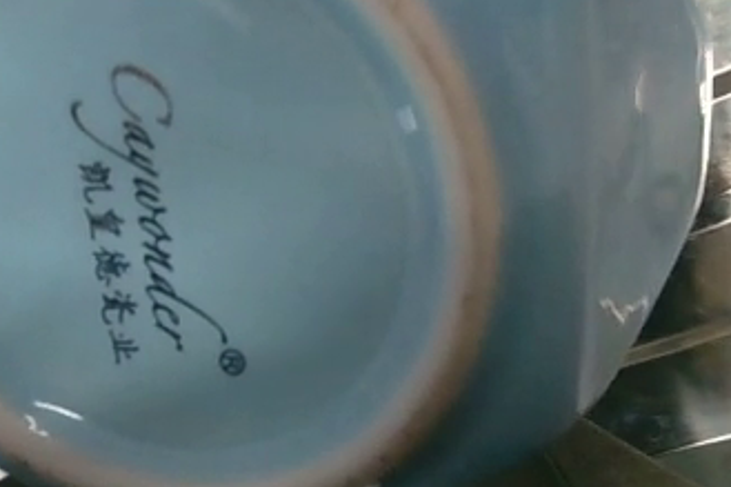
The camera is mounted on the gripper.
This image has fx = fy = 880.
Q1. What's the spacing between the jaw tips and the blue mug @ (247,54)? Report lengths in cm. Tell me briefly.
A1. Measured from the fingertips, the blue mug @ (247,54) is 9.1 cm away.

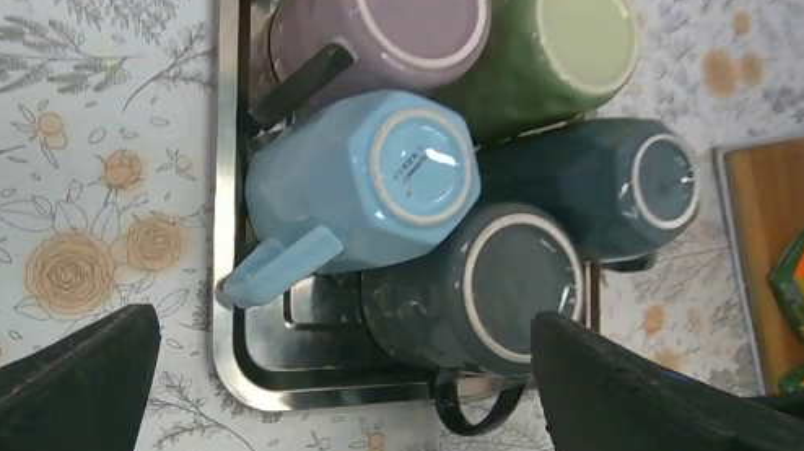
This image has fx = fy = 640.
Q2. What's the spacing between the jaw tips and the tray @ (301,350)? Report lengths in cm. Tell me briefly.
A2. Measured from the fingertips, the tray @ (301,350) is 20.3 cm away.

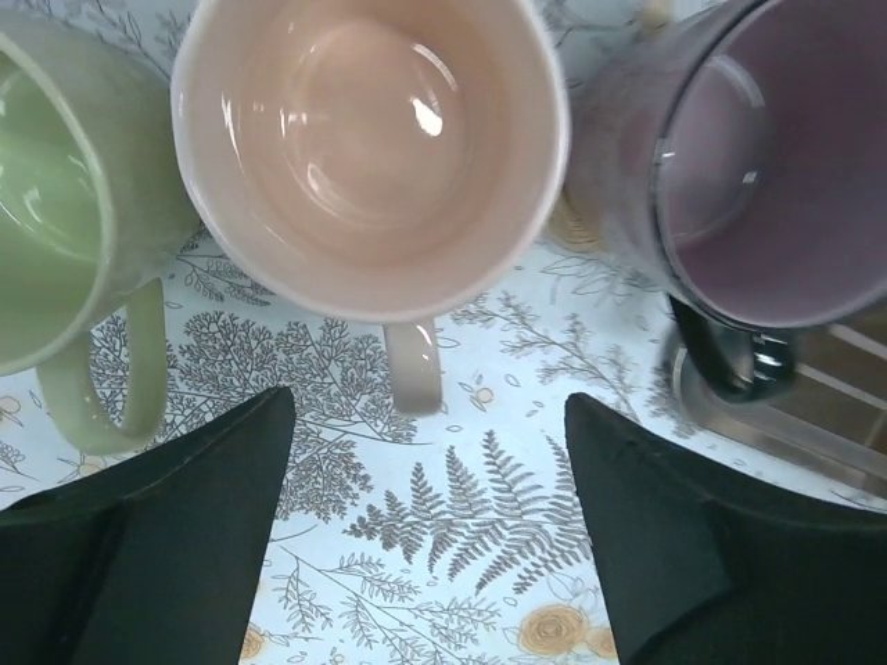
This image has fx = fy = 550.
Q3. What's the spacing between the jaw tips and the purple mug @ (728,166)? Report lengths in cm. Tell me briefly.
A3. Measured from the fingertips, the purple mug @ (728,166) is 15.8 cm away.

